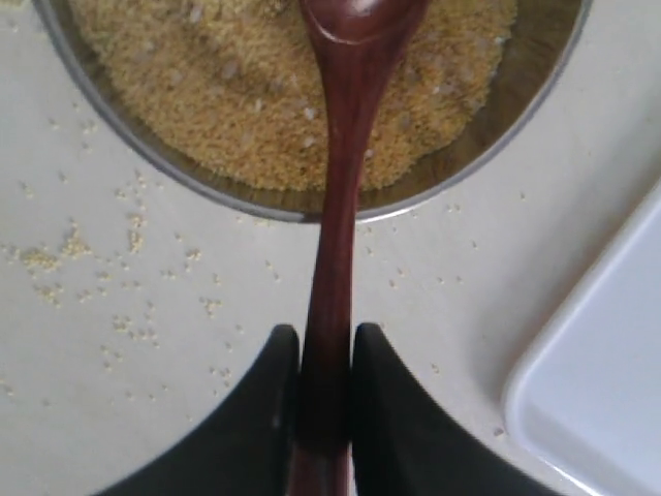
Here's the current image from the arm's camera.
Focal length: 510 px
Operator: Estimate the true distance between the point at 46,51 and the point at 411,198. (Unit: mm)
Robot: About 124 millimetres
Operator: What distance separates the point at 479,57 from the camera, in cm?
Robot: About 15.2 centimetres
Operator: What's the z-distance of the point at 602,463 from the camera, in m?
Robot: About 0.274 metres
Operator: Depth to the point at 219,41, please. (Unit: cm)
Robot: About 13.5 centimetres
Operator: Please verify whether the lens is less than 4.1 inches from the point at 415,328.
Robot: No
